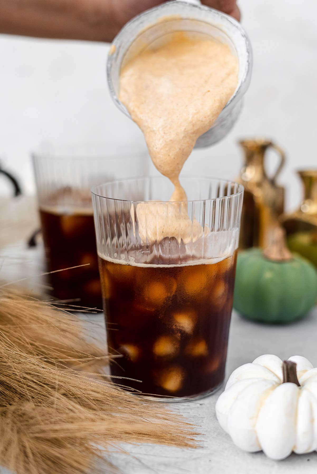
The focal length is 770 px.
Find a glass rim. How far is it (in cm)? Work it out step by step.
Pixel: (185, 177)
Edges: (90, 189), (243, 188)
Apparent size = sqrt((243 - 90)^2 + (189 - 188)^2) = 153 px
Real size ≈ 9.1 cm
Distance from the camera = focal length * real size / apparent size = 770 * 9.1 / 153 = 45.8 cm
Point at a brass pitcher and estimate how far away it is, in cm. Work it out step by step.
Pixel: (259, 194)
Edges: (258, 246), (261, 139)
Apparent size = sqrt((261 - 258)^2 + (246 - 139)^2) = 107 px
Real size ≈ 9.2 cm
Distance from the camera = focal length * real size / apparent size = 770 * 9.2 / 107 = 66.2 cm
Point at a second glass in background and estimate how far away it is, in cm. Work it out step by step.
Pixel: (75, 215)
Edges: (68, 299), (81, 150)
Apparent size = sqrt((81 - 68)^2 + (299 - 150)^2) = 150 px
Real size ≈ 10.7 cm
Distance from the camera = focal length * real size / apparent size = 770 * 10.7 / 150 = 54.9 cm
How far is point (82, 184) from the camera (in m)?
0.56
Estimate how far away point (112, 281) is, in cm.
43.6
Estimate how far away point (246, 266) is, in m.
0.55
